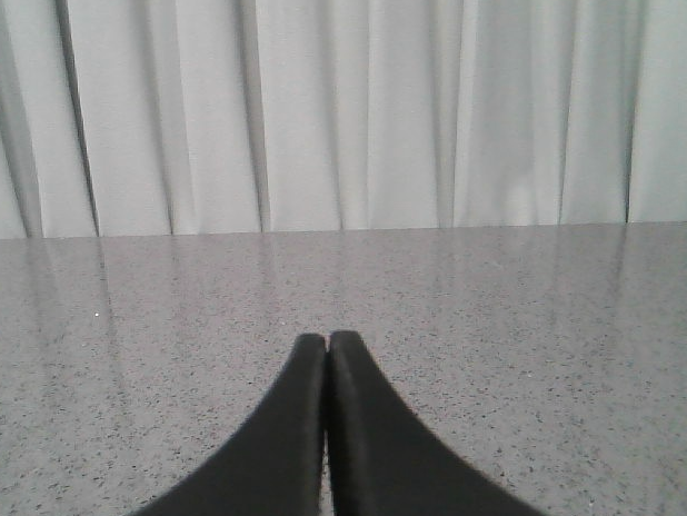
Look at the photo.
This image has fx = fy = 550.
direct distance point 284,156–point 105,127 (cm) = 24.7
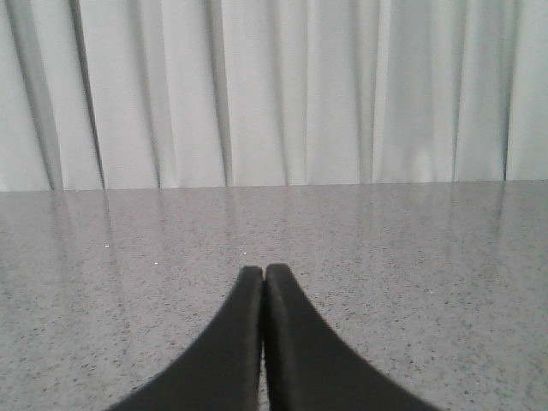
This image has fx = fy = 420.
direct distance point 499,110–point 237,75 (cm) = 46.5
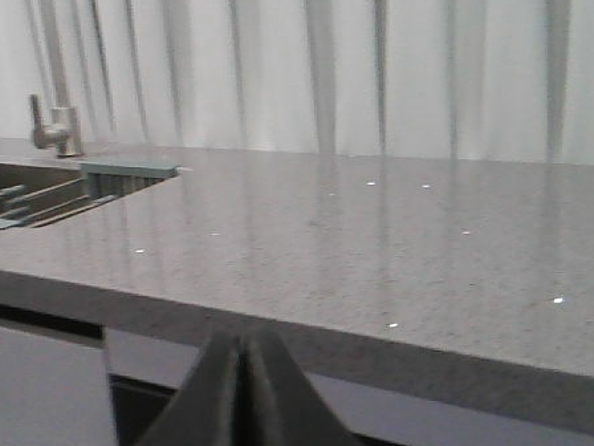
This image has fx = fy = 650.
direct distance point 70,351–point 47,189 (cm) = 61.7
